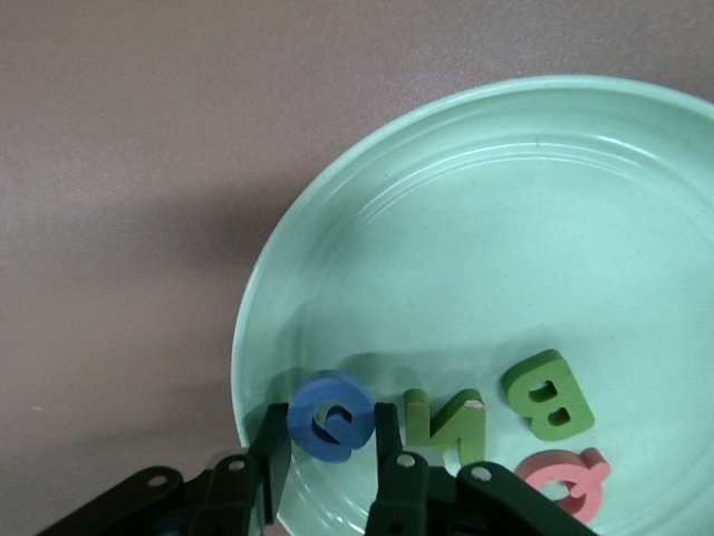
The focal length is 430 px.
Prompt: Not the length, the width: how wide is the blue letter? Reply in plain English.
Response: From the image, the width of the blue letter is estimated at 3.0 centimeters.

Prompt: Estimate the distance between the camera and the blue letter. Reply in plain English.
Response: The picture puts the blue letter at a depth of 14.2 centimeters.

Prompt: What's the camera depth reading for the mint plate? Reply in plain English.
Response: From the viewpoint of this photo, the mint plate is 14.8 centimeters away.

